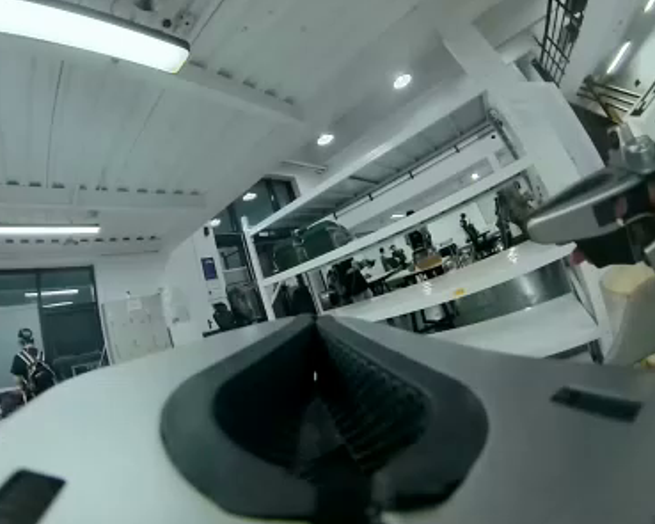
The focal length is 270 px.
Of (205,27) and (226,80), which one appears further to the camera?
(226,80)

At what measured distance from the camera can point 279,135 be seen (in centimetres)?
251.6

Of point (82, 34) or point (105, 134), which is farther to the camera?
point (105, 134)

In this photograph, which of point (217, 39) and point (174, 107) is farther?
point (174, 107)

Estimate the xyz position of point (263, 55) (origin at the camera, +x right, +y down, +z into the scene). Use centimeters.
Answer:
(-45.2, -145.8, 150.6)

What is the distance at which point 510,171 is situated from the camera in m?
1.069

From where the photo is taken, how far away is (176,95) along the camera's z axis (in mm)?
1556

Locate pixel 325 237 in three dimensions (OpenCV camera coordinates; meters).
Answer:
(-0.011, -0.171, 1.890)

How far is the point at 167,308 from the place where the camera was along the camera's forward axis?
4.259 m

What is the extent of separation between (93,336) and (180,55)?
182.04 inches

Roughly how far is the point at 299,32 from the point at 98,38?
1.304 meters

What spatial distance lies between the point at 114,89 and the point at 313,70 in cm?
157.1

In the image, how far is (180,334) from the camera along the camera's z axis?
171.48 inches

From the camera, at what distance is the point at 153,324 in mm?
3903

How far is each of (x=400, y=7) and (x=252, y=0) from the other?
3.740ft

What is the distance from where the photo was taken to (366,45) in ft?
5.609

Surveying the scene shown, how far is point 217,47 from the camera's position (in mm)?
1279

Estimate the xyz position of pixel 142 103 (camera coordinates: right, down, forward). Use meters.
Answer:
(-1.401, -1.116, 1.495)

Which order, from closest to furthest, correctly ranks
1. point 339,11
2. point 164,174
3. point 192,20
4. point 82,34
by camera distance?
point 82,34, point 192,20, point 339,11, point 164,174

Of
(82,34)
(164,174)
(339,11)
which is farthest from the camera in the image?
(164,174)

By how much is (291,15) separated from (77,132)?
1.925m

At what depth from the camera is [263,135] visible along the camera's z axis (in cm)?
255.4

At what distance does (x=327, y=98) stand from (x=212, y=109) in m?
1.045
